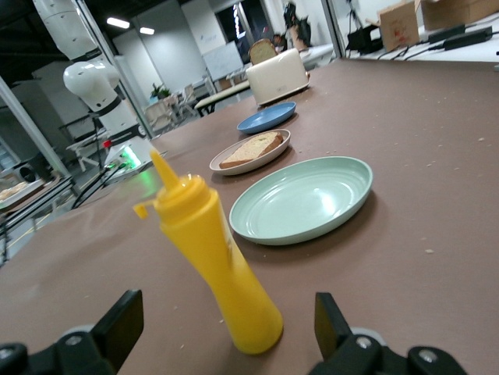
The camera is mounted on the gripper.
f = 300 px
If the robot picked up the yellow sauce bottle, it would carry it to the plate near x=307, y=198 by moving it to the right in the frame.
best vertical move in the frame to get closer to the plate near x=307, y=198: up
The depth of the plate near x=307, y=198 relative to the yellow sauce bottle, from the camera's perspective: farther.
